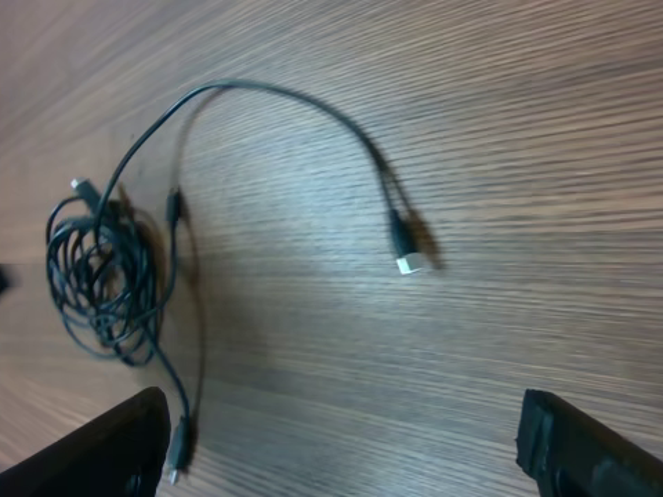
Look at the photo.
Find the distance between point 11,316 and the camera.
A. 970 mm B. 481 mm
B. 481 mm
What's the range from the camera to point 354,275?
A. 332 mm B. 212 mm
B. 212 mm
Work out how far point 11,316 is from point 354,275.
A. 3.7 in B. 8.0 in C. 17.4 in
C. 17.4 in
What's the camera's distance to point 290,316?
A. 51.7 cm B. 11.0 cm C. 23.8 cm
C. 23.8 cm
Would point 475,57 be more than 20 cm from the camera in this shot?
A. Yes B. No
B. No
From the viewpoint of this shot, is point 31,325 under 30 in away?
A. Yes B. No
A. Yes
